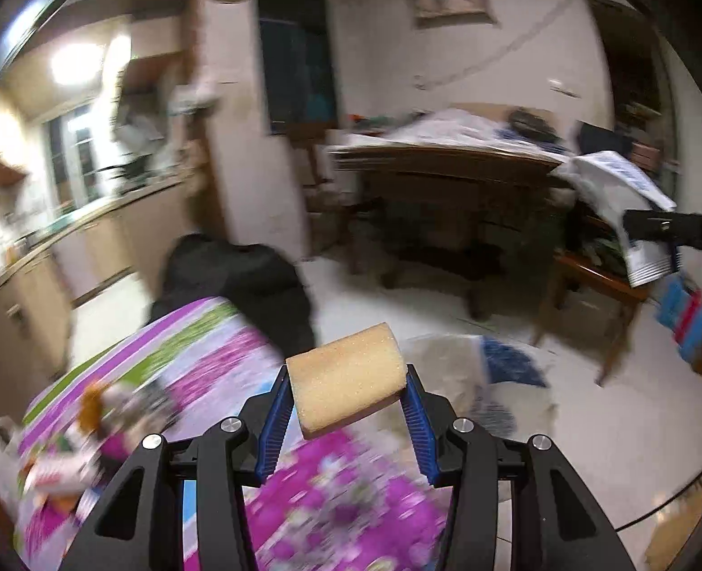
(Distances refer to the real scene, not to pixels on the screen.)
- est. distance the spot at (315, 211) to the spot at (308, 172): 276 mm
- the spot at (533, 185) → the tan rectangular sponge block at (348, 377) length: 769 mm
